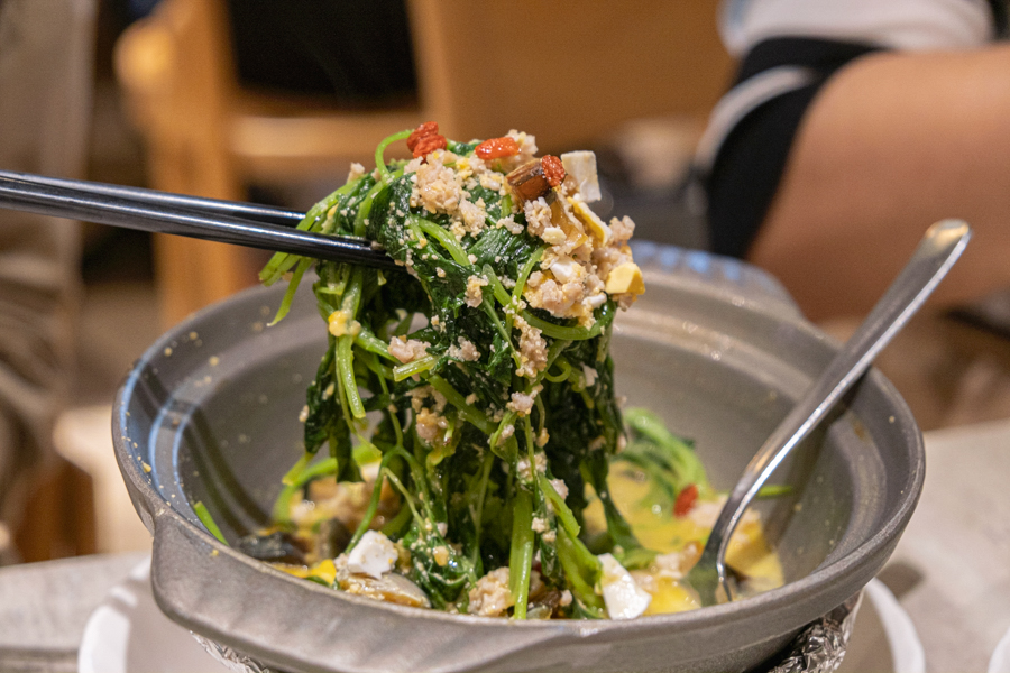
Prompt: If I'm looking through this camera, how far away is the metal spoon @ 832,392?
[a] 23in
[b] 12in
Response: [b]

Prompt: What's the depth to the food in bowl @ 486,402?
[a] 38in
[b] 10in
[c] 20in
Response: [b]

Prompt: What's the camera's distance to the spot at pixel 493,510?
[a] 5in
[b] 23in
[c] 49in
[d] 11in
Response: [d]

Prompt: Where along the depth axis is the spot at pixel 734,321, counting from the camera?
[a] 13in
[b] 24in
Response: [a]

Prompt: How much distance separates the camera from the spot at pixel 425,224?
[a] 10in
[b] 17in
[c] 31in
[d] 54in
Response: [a]

